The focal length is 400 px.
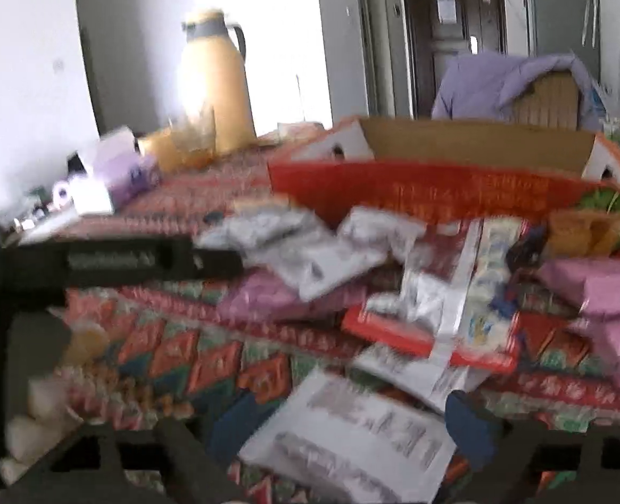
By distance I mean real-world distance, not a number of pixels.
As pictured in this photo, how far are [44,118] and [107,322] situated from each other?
2660 millimetres

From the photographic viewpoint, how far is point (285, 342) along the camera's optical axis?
9.13 inches

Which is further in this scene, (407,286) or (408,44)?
(408,44)

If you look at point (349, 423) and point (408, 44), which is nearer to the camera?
point (349, 423)

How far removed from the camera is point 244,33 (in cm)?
78.2

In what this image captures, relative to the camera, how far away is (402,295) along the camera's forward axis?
203 millimetres

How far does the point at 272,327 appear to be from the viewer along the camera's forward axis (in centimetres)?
24.7

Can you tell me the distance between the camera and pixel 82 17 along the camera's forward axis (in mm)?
3296

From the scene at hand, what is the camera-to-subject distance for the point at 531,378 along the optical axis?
172 mm

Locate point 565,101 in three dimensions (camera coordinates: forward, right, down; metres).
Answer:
(0.943, 0.738, -0.480)

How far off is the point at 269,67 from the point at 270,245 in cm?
294.3

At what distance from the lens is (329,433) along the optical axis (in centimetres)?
16.5

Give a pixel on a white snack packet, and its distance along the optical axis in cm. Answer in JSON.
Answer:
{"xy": [351, 446], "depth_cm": 15.7}

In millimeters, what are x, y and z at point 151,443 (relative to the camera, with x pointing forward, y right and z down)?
(76, -37, 41)

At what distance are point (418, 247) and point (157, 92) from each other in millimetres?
3815

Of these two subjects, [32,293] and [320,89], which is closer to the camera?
[32,293]

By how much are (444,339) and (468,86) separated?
1162mm

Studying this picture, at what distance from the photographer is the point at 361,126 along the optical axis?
0.521 metres
